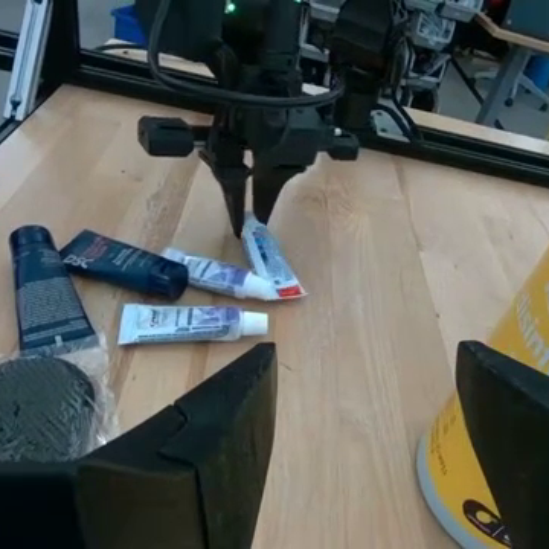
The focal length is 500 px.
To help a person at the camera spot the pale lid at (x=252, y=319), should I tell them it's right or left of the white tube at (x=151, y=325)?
Right
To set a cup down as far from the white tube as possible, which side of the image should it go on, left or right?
Right
